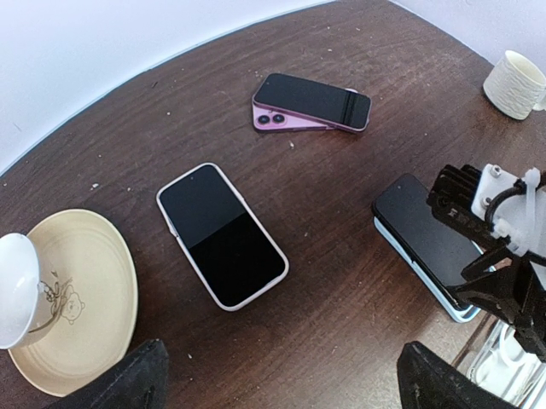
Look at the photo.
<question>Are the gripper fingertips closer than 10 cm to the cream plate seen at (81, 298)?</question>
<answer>No</answer>
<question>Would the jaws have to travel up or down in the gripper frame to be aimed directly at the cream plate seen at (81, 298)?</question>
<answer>Down</answer>
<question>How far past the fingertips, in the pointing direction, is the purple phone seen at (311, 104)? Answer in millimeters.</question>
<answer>305 mm</answer>
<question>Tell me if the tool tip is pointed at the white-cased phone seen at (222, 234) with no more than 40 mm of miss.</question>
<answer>No</answer>
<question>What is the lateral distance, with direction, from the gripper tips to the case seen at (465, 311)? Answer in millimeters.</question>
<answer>Right 181 mm</answer>
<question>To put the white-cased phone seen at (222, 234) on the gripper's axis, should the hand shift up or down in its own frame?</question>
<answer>Down</answer>
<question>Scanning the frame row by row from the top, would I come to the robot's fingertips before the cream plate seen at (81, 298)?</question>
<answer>No</answer>
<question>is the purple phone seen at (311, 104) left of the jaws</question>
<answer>No</answer>
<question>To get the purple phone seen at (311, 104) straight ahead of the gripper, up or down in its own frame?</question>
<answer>Up</answer>
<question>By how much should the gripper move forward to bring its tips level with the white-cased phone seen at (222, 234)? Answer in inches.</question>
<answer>6.8 in</answer>
